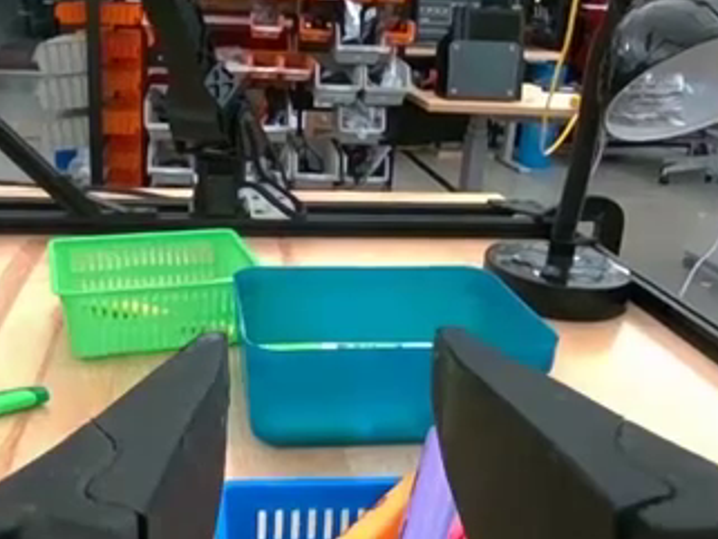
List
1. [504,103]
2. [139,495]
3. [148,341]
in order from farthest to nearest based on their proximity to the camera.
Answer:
[504,103] > [148,341] > [139,495]

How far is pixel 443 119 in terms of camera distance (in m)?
2.623

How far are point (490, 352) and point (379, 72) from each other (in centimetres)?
222.1

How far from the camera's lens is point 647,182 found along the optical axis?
4.332m

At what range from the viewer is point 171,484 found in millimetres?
67

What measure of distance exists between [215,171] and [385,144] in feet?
5.471

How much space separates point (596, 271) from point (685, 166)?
12.384 ft

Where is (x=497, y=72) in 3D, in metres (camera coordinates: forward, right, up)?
(2.316, 0.422, 0.613)

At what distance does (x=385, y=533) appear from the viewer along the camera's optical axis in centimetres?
29.0

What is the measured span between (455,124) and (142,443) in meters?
2.657

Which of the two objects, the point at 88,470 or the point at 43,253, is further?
the point at 43,253

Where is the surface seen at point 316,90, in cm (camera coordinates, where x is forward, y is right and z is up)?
(221.4, -13.4, 54.8)

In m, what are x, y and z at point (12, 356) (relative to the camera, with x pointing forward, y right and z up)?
(0.479, -0.240, -0.061)

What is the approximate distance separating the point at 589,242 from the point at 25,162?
555mm

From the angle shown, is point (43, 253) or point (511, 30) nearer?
point (43, 253)

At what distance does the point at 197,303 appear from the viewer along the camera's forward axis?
0.497m

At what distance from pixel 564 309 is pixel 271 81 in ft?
5.844

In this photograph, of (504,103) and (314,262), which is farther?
(504,103)

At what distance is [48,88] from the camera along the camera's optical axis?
249.0 centimetres

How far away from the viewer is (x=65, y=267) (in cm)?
52.7

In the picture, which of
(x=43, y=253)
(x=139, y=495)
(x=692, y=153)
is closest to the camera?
(x=139, y=495)

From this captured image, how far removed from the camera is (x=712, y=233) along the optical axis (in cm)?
351.2

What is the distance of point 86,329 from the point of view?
47.1cm
